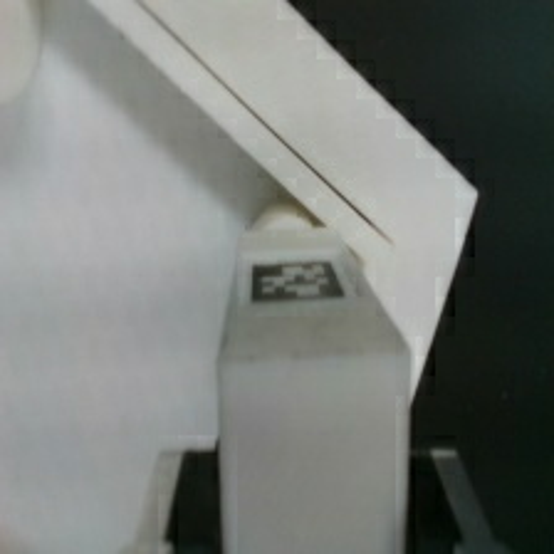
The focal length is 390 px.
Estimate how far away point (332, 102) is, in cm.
11.9
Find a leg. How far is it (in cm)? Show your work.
Pixel: (310, 372)
Edge pixels: (221, 380), (409, 380)
Size in the image = 409 − 221 = 188 px
Real size ≈ 3.1 cm
Distance = focal length × real size / size in the image = 390 × 3.1 / 188 = 6.4 cm
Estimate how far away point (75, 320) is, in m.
0.150
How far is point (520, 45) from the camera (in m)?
0.147
